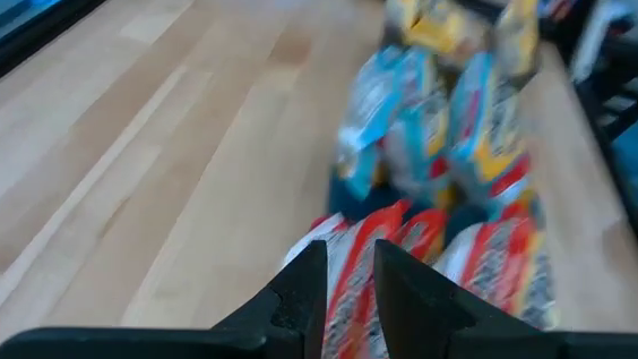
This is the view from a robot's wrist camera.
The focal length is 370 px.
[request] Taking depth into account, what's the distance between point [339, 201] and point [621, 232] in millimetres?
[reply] 343
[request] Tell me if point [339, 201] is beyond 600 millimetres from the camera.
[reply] No.
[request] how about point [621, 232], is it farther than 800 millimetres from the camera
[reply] No.
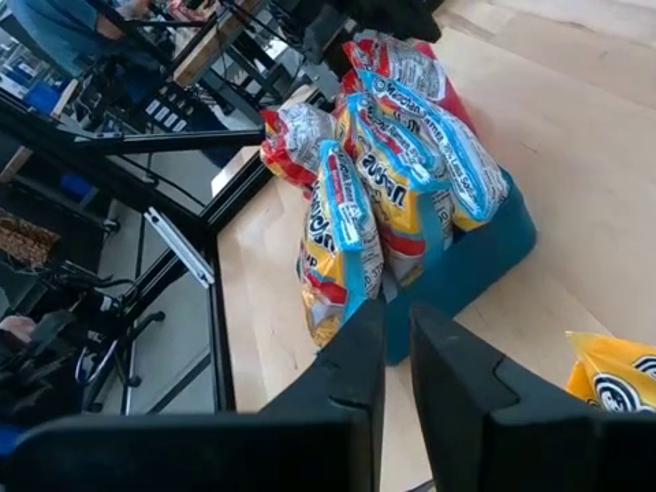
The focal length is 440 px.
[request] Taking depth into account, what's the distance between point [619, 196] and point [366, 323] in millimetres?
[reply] 295
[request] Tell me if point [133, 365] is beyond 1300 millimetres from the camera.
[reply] Yes.
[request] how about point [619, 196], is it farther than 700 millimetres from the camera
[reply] No.
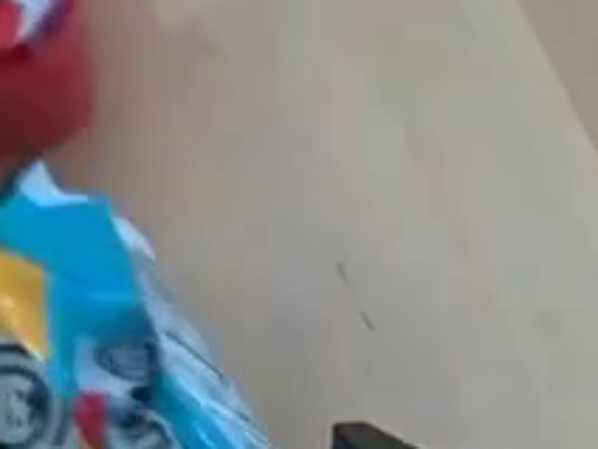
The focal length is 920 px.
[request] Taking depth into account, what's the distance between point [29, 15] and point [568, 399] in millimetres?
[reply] 167
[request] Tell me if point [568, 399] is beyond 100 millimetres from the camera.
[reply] Yes.
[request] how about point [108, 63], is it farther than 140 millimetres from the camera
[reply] Yes.
